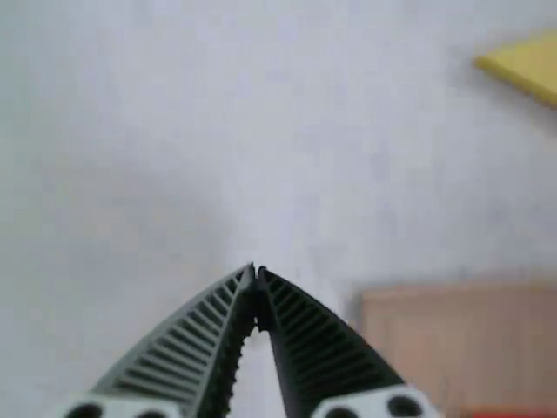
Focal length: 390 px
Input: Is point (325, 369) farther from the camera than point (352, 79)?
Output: no
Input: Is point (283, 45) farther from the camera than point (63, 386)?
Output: no
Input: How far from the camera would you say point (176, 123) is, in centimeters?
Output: around 13.2 centimeters
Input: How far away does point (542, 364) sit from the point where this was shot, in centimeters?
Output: around 14.7 centimeters
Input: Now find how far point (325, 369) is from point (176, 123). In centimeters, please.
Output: around 9.0 centimeters
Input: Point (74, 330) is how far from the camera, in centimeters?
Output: around 15.1 centimeters
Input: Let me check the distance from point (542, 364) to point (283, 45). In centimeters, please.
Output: around 14.8 centimeters
